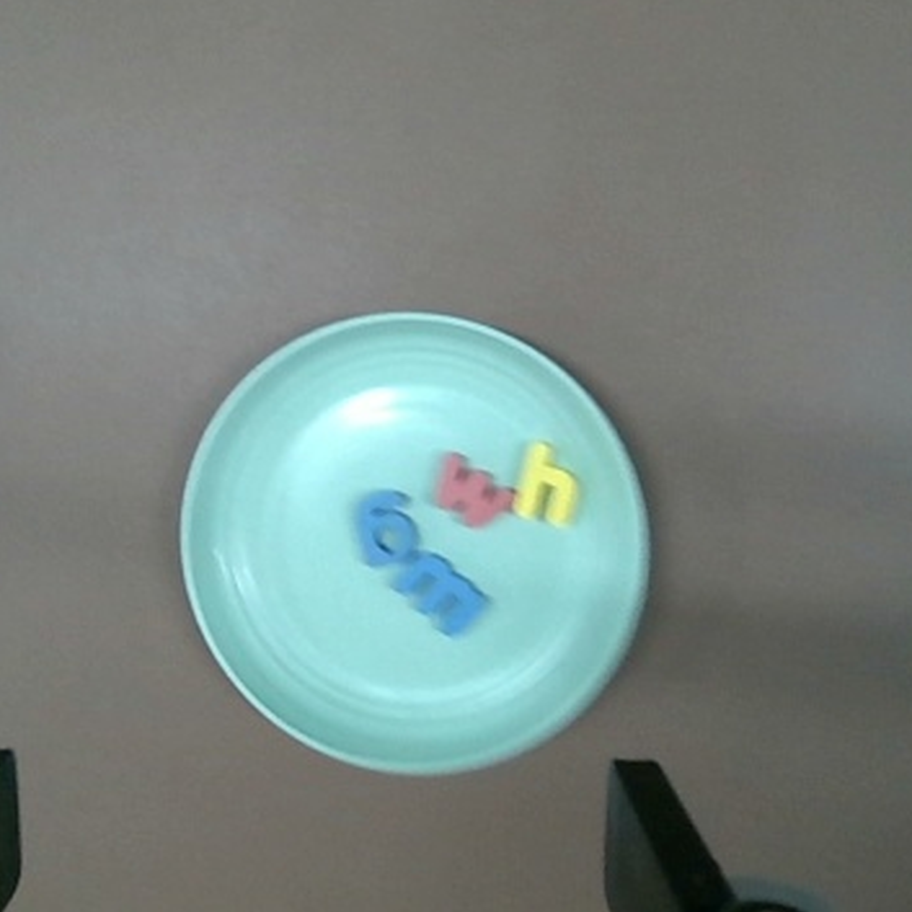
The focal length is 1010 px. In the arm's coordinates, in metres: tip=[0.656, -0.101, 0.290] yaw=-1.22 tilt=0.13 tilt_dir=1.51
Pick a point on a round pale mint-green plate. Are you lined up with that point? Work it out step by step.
Round pale mint-green plate: pixel (412, 678)
Going straight down, the gripper lands at: (435, 545)
Gap right in the picture ≈ -0.012 m
Gap up in the picture ≈ -0.061 m
Picture right, in the arm's axes = (cos(yaw), sin(yaw)) = (cos(-1.22), sin(-1.22)) = (0.344, -0.939)
Picture up, in the arm's axes = (-sin(yaw), cos(yaw)) = (0.939, 0.344)
Move = gap right × picture right + gap up × picture up = -0.012 × (0.344, -0.939) + (-0.061) × (0.939, 0.344) = (-0.061, -0.010) m
New position = tip + move = (0.656, -0.101) + (-0.061, -0.010) = (0.595, -0.111) m
Distance to move = √((-0.061)² + (-0.010)²) = 0.062 m
Lined up (within 0.02 m)? 0.062 ≥ 0.02, so no
